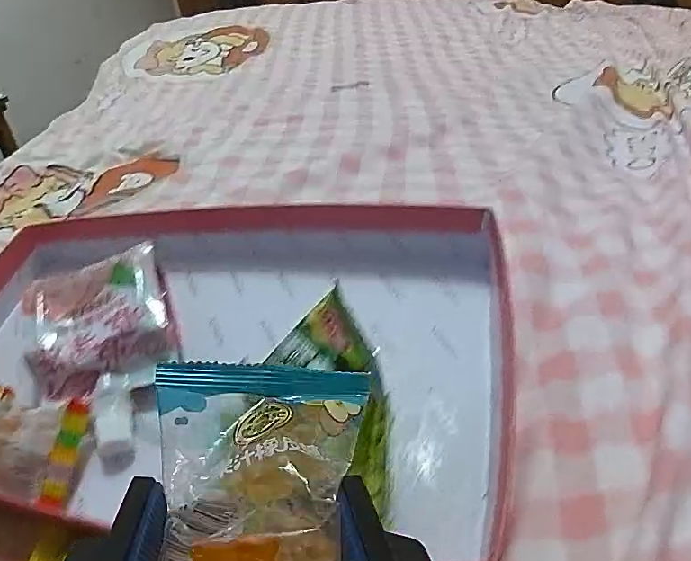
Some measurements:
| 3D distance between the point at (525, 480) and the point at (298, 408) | 11.2 centimetres. |
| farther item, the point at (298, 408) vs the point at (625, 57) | The point at (625, 57). |
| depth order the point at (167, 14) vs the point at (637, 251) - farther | The point at (167, 14). |
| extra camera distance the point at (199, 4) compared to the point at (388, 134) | 255.3 centimetres. |
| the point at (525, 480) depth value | 18.4 centimetres. |
